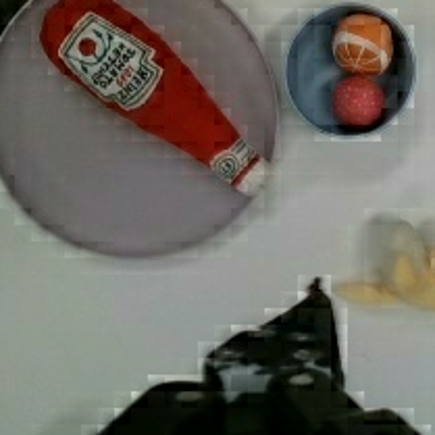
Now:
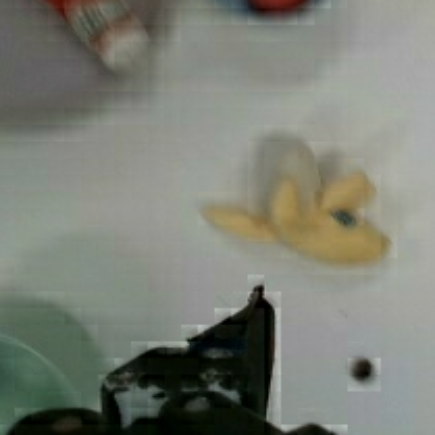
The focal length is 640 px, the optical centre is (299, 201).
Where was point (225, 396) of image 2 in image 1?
on the gripper
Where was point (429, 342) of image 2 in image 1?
[301, 211]
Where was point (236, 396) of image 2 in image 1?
on the gripper
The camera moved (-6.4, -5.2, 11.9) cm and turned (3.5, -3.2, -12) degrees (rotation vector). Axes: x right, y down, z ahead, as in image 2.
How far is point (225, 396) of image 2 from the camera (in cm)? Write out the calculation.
Match in image 1: it moves with the camera, so can't triangulate
Estimated depth ≈ 10.5 cm
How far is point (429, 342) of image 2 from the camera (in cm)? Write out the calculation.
Match in image 1: (301, 211)
Lens distortion: small
Without the rotation = (301, 211) rotated by (-3.5, 3.2, 12) degrees = (330, 254)
Parallax in x = 330 − 429 = -99 px
Pixels from centre = 330 − 299 = 31 px
Depth = (focal length × move right − pixels from centre × move ahead) / parallax = (640 × (-6.4) − 31 × 11.9) / (-99) = (-4096 − 368.9) / (-99) = -4464.9 / (-99) = 45.1 cm
